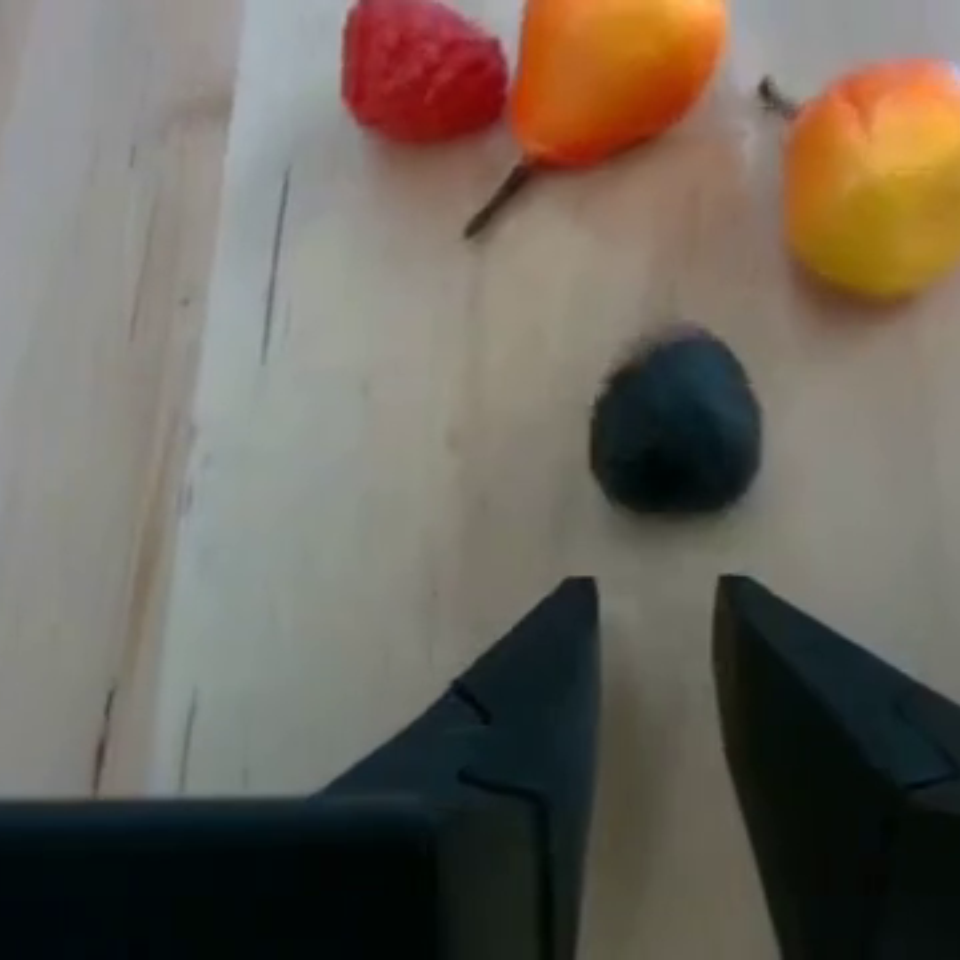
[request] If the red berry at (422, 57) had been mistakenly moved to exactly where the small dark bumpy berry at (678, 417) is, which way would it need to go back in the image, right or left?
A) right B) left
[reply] B
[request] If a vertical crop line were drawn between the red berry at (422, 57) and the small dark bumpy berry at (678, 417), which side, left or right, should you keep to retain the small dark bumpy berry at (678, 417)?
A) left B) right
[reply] B
